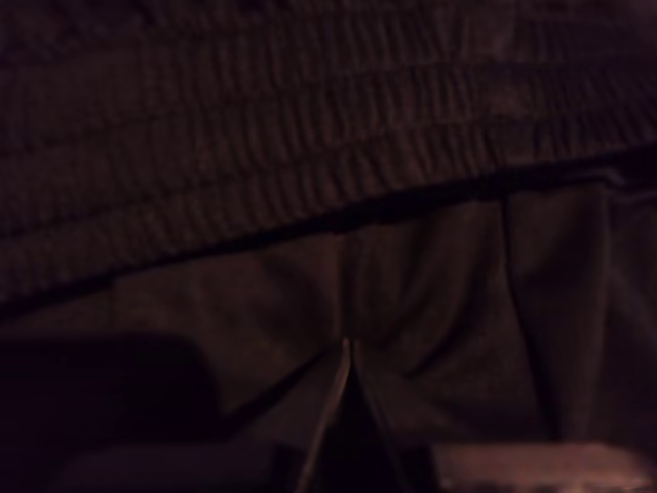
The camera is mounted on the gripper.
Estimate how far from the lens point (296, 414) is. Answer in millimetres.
89 mm

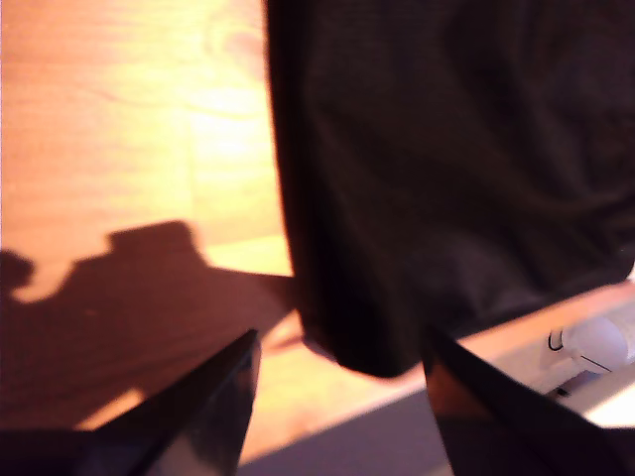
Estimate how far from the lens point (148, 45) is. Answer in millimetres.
116 mm

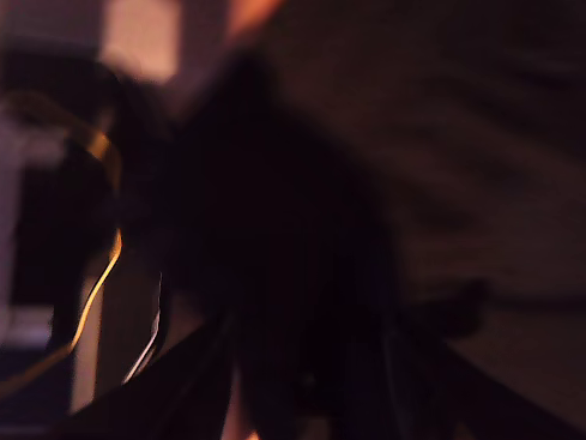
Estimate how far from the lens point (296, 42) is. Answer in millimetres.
176 mm

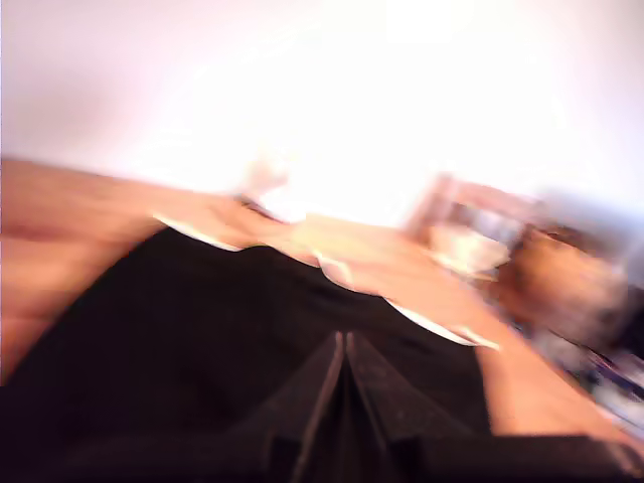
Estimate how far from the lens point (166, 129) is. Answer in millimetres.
763 mm

